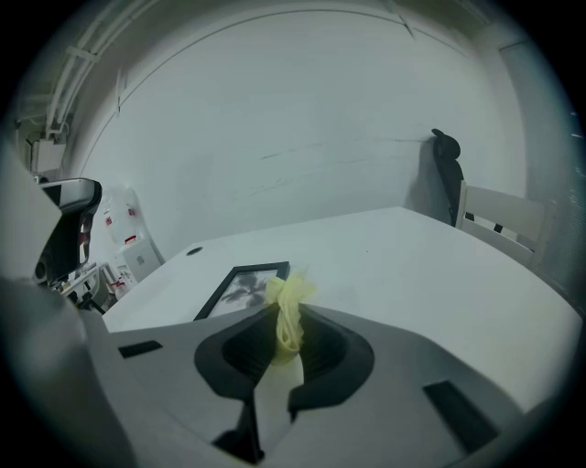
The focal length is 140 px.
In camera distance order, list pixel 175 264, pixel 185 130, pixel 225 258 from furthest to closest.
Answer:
pixel 185 130 > pixel 175 264 > pixel 225 258

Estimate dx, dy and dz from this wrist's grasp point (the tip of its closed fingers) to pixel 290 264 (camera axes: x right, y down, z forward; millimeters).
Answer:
(7, 4, 158)

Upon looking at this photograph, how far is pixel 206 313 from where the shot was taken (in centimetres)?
16.1

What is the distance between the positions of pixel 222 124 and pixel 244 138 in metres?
0.159

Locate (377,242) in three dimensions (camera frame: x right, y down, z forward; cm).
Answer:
(18.3, 1.5, 26.3)

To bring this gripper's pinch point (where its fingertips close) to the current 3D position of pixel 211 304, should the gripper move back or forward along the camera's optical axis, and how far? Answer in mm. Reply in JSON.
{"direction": "forward", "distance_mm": 70}

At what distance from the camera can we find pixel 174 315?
17.8 centimetres

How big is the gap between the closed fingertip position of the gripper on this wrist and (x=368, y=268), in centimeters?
16.4

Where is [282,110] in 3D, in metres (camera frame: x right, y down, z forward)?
(-0.041, -0.638, 0.559)

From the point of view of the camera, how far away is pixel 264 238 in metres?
0.428

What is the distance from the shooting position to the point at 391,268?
7.38 inches

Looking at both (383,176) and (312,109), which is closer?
(312,109)

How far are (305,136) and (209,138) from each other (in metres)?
0.538

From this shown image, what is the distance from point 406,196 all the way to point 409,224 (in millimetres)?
563

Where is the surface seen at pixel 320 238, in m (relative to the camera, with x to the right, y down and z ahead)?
(0.074, 0.007, 0.344)

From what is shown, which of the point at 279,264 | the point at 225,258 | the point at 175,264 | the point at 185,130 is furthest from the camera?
the point at 185,130

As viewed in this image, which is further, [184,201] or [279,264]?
[184,201]

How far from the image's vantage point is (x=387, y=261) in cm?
20.3

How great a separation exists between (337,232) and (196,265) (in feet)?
1.317

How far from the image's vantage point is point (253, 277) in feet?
0.747

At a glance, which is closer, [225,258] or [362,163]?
[225,258]

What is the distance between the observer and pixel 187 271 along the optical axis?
12.58 inches

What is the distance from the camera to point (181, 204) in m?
0.777

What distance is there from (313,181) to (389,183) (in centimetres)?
43.8

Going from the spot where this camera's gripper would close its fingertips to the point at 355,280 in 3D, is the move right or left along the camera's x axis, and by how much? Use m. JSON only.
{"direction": "right", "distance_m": 0.103}

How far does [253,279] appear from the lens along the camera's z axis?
0.733 ft

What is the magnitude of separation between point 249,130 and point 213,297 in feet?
2.547
